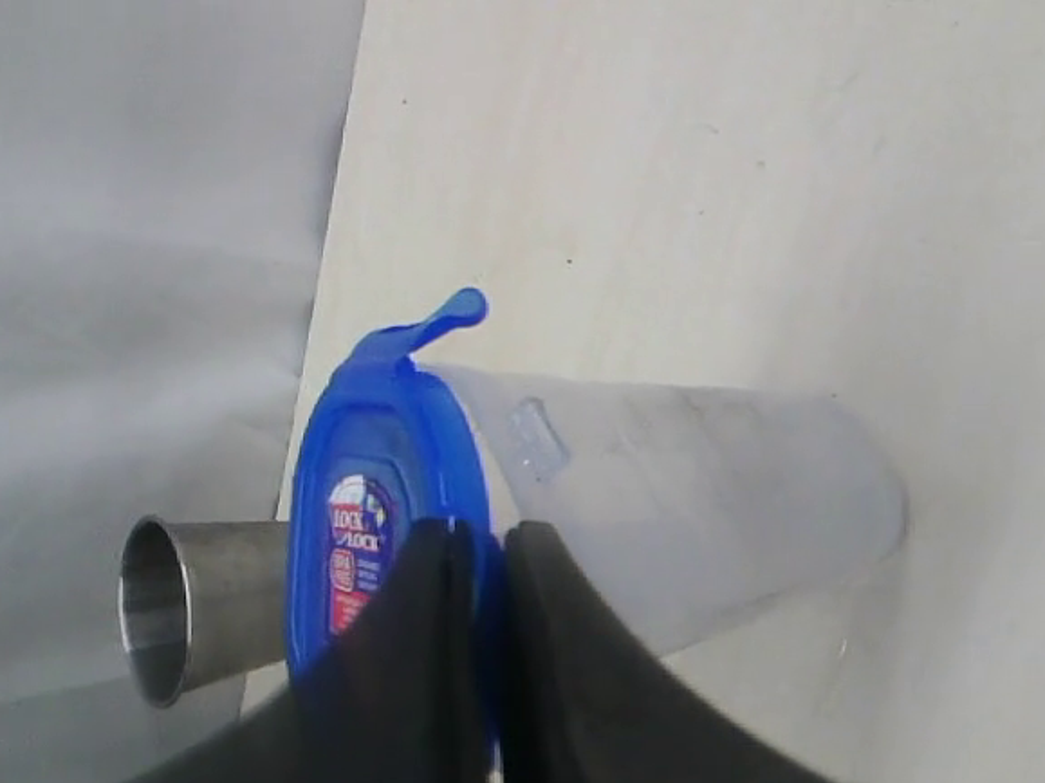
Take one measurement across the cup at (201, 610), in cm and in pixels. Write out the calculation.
Physical size ≈ 7.5 cm
Edges: (200, 689), (203, 523)
Size in the image = √((203 − 200)² + (689 − 523)²) = 166 px
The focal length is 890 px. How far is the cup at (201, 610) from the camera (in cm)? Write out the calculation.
Depth = focal length × physical size ÷ size in the image = 890 × 7.5 ÷ 166 = 40.2 cm
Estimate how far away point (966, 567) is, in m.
0.265
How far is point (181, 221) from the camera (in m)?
0.490
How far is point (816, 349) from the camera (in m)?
0.301
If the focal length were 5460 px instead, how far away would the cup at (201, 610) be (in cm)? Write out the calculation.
Depth = focal length × physical size ÷ size in the image = 5460 × 7.5 ÷ 166 = 246.7 cm
